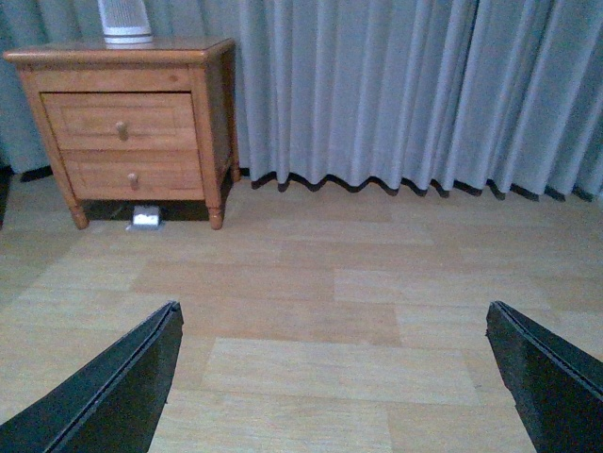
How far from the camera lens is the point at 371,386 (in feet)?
2.297

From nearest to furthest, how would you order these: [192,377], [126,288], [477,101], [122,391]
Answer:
[122,391] → [192,377] → [126,288] → [477,101]

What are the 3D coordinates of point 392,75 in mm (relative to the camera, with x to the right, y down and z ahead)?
(280, -479, 1155)

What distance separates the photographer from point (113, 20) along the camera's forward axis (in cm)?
95.1

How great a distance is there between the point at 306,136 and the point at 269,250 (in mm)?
434

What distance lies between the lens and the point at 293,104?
1.210 metres

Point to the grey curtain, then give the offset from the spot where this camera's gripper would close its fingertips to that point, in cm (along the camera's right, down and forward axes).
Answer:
(396, 85), offset (28.7, -47.7, 106.6)

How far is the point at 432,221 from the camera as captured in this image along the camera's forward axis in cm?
122.2

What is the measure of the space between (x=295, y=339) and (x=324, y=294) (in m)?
0.156

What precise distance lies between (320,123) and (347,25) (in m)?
0.292

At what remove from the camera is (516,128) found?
1.210 meters

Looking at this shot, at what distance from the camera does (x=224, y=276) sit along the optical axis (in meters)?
0.975

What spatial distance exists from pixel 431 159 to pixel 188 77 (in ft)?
2.661

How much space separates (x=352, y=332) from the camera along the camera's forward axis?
2.668ft

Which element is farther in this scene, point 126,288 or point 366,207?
point 366,207

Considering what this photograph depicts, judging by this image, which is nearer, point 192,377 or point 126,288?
point 192,377

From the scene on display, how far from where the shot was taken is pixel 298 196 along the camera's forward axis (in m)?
1.368

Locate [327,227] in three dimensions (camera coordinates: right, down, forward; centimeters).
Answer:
(8.1, -1.0, 118.3)
